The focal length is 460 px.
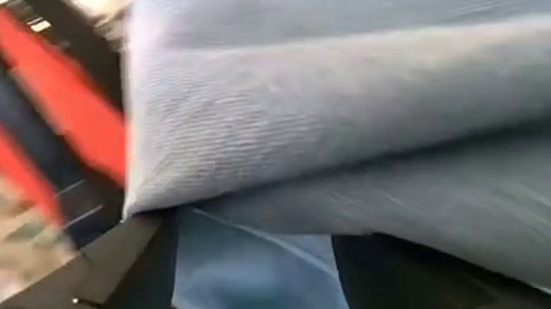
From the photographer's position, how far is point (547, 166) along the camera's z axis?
76 millimetres

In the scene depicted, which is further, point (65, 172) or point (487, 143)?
point (65, 172)

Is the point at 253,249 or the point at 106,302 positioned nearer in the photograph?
the point at 106,302

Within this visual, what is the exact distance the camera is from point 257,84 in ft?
0.279

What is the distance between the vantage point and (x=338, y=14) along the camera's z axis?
0.306 feet

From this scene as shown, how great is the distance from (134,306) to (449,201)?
52 millimetres

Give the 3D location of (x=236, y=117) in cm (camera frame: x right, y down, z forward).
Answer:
(-0.7, -0.7, 8.3)

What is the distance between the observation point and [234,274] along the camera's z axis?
4.57 inches

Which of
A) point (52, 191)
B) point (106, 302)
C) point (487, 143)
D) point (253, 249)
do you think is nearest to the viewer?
point (106, 302)

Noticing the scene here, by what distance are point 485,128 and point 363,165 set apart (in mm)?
20

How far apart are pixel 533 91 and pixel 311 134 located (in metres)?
0.034

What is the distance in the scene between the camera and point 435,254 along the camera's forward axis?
7.6 centimetres

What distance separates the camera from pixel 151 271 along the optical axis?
7.3 cm

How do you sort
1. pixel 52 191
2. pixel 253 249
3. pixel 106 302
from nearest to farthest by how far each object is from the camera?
pixel 106 302
pixel 253 249
pixel 52 191

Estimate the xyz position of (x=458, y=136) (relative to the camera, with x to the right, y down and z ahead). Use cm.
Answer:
(3.0, -0.3, 7.9)

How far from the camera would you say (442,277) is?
0.070 meters

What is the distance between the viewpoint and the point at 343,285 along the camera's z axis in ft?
0.346

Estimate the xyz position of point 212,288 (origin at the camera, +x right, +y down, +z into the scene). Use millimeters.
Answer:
(-16, 35, 117)

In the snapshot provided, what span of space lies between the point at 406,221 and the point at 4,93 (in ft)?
1.476

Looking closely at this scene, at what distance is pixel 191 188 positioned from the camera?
0.084 meters

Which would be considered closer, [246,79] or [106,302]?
[106,302]

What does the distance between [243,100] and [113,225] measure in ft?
1.209
